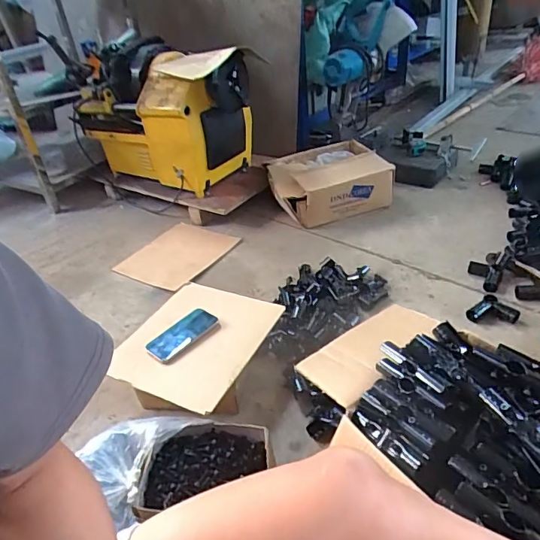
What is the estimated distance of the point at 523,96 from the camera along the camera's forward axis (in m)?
2.363

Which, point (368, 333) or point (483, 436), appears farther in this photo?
point (368, 333)

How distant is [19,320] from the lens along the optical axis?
28.0 centimetres

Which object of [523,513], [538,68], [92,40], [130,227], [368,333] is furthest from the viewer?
[538,68]

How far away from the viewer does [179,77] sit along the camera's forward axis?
4.674ft

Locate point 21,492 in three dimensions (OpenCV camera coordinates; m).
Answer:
(-0.197, 0.176, 0.360)

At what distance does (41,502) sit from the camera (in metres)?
0.355

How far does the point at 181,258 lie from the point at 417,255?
685 mm

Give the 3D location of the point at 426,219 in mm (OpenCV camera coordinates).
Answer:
(503, -160, 1457)

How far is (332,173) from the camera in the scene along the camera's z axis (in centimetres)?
142.9

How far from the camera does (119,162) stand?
1.710 meters

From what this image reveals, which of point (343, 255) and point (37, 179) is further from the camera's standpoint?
point (37, 179)

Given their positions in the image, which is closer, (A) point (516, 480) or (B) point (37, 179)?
(A) point (516, 480)

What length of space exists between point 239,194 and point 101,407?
0.874 meters

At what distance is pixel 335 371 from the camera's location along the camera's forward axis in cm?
77.9

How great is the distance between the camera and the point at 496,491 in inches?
22.27

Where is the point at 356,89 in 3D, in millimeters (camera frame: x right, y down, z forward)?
(343, -714, 1794)

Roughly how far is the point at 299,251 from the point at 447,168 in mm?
676

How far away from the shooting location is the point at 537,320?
100.6cm

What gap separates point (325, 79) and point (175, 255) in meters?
0.927

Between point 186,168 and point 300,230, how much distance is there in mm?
433

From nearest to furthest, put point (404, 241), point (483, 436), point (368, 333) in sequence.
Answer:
point (483, 436)
point (368, 333)
point (404, 241)

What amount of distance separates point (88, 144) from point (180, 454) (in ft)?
4.682
